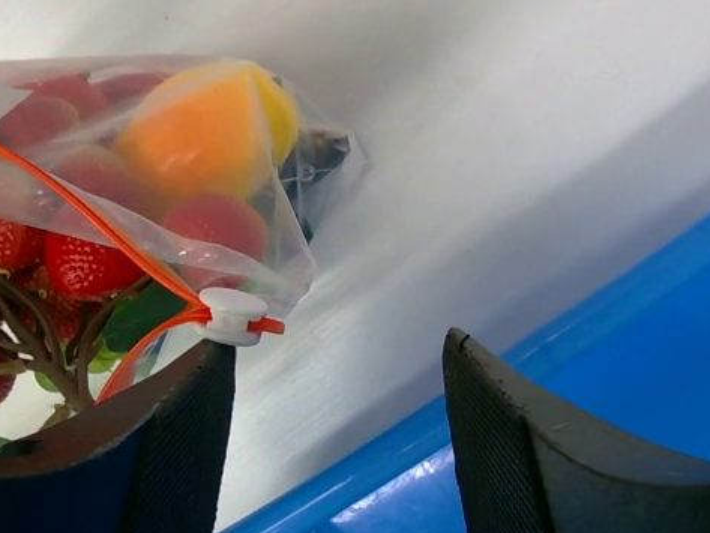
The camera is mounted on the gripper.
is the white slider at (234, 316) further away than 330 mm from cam No
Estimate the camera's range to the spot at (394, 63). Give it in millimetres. Roughly 360 mm
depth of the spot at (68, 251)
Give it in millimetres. Roughly 185 mm
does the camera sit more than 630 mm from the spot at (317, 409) No
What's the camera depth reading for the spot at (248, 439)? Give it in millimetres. Roughly 351 mm
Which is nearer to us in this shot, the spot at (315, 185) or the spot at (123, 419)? The spot at (123, 419)
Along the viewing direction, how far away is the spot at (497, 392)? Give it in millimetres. Roughly 110 mm
